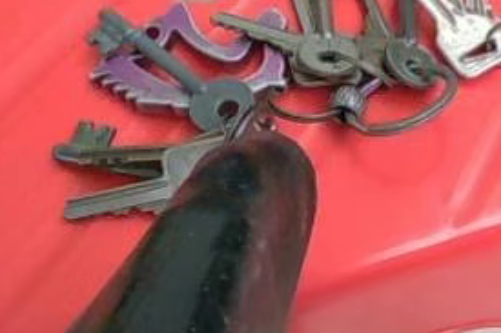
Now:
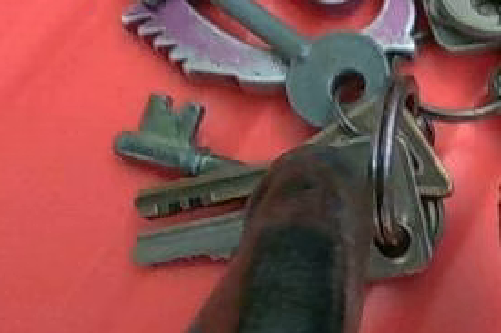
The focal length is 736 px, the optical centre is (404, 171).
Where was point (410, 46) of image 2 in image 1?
[282, 82]
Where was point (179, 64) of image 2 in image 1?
[127, 90]
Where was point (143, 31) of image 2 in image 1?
[104, 68]
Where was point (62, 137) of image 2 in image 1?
[46, 130]
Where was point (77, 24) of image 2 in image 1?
[57, 64]
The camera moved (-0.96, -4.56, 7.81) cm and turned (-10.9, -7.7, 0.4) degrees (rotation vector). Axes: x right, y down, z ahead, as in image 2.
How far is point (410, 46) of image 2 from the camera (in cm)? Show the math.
Match in image 1: (282, 82)
Lens distortion: small
Without the rotation = (282, 82) rotated by (10.9, 7.7, -0.4) degrees = (378, -63)
Parallax in y = -63 - 46 = -109 px
Pixels from centre = -63 - 171 = -234 px
Depth = (focal length × move down - pixels from centre × move ahead) / parallax = (736 × (-4.56) - (-234) × 7.81) / (-109) = (-3356.16 - (-1827.54)) / (-109) = -1528.62 / (-109) = 14.0 cm
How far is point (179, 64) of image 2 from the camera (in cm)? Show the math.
Match in image 1: (127, 90)
Lens distortion: small
Without the rotation = (127, 90) rotated by (10.9, 7.7, -0.4) degrees = (226, -49)
Parallax in y = -49 - 64 = -113 px
Pixels from centre = -49 - 171 = -220 px
Depth = (focal length × move down - pixels from centre × move ahead) / parallax = (736 × (-4.56) - (-220) × 7.81) / (-113) = (-3356.16 - (-1718.2)) / (-113) = -1637.96 / (-113) = 14.5 cm
